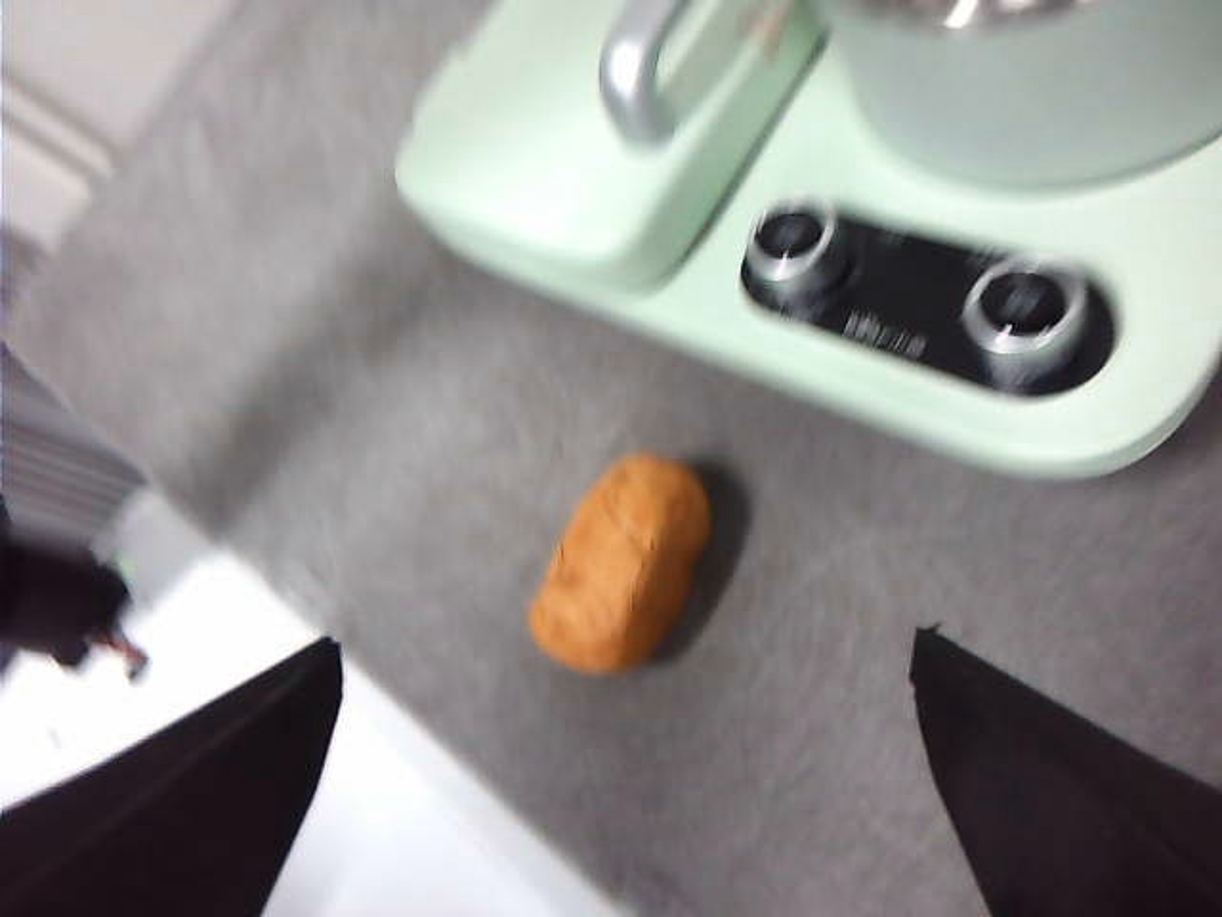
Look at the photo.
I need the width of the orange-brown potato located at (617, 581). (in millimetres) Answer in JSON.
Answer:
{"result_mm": 57}
